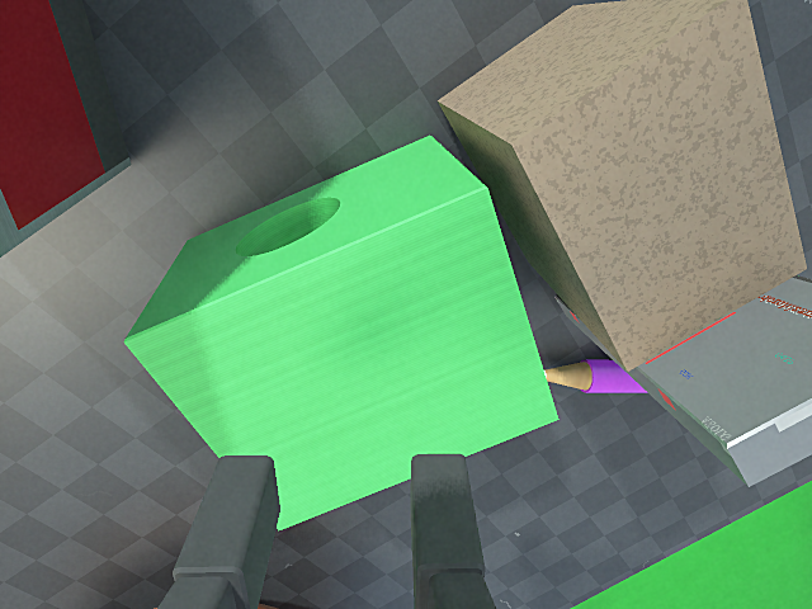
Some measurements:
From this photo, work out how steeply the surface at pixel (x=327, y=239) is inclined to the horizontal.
90°
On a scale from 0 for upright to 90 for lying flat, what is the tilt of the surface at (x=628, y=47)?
0°
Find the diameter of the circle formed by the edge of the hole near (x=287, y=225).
30 mm
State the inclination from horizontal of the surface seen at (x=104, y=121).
90°
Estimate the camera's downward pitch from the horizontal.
61°
